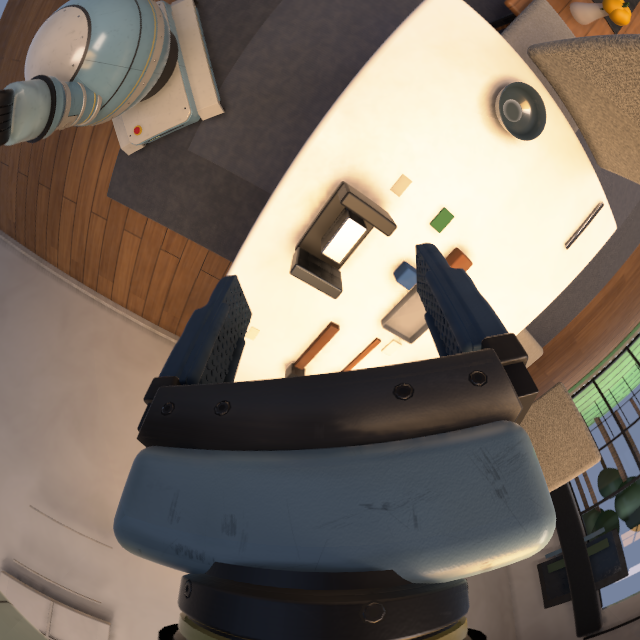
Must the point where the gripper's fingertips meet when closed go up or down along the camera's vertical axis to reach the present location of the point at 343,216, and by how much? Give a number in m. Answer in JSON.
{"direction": "up", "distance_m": 0.192}

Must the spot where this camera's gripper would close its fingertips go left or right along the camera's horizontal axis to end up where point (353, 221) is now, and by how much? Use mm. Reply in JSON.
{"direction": "right", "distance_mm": 61}

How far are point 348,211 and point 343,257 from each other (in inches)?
3.85

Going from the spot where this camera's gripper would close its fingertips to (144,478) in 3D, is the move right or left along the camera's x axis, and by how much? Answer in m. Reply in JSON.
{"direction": "left", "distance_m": 0.045}

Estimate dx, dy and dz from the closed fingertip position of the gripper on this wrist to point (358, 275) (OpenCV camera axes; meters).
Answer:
(0.098, -0.098, 0.606)

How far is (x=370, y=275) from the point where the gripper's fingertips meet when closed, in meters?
0.628

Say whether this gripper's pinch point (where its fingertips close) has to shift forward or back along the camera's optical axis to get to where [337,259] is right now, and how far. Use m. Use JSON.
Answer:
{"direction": "forward", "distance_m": 0.442}

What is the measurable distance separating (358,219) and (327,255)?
9.9 cm

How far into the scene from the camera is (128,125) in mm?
865

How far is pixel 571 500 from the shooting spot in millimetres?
1732

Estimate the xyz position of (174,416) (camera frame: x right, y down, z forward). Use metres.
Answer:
(-0.038, 0.025, 0.066)

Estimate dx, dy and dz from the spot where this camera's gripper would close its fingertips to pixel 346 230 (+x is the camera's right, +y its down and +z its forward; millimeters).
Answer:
(48, -157, 401)

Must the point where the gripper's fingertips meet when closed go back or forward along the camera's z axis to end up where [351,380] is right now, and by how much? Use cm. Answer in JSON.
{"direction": "back", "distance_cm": 8.6}

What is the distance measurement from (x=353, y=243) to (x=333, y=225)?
71 mm

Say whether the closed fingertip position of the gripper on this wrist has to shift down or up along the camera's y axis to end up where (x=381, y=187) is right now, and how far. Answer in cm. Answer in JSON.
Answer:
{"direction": "up", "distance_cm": 28.6}

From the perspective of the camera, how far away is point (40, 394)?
3.354 ft

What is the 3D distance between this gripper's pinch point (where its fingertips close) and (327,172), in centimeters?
53.8

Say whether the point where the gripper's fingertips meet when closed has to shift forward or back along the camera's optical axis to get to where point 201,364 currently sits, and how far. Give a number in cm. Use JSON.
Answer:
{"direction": "back", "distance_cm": 5.2}

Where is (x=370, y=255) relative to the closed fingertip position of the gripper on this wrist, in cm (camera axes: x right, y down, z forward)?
(12.5, -14.5, 56.9)

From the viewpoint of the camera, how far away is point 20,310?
116.2 centimetres
